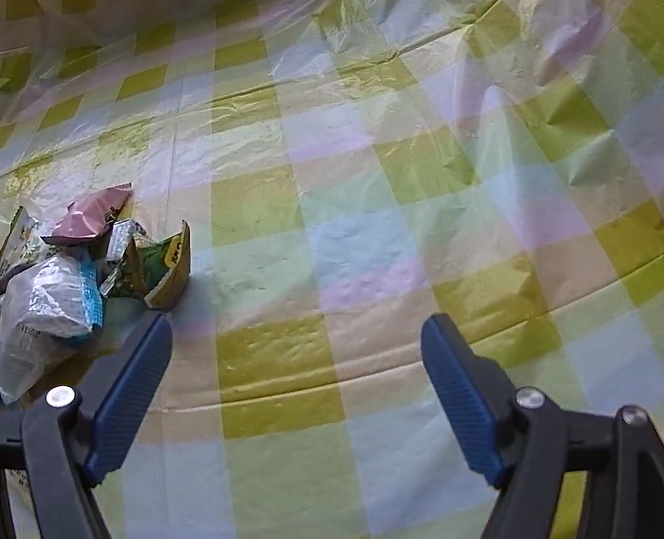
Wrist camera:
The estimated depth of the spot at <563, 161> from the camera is 0.227 meters.
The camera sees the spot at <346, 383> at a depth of 0.178 meters.
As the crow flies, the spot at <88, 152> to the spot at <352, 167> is 0.239 meters.
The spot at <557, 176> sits 0.224 meters from the camera.
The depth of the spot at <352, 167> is 0.250 meters.
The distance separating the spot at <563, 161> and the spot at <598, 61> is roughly 0.083 meters.
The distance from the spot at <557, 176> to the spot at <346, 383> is 0.184 meters.
